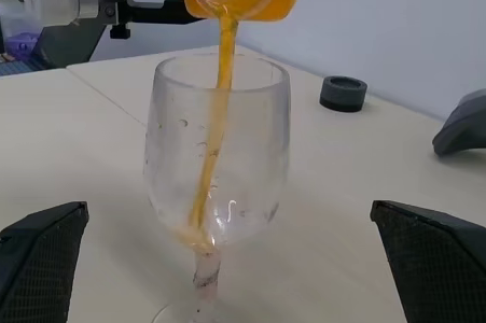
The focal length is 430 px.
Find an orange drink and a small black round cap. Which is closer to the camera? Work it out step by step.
Orange drink: at (224, 58), depth ≈ 18.2 cm
Small black round cap: at (345, 93), depth ≈ 63.8 cm
Depths: 18.2 < 63.8
Closer: orange drink
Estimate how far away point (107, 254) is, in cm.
33.9
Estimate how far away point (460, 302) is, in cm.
7.1
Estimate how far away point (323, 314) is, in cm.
30.1
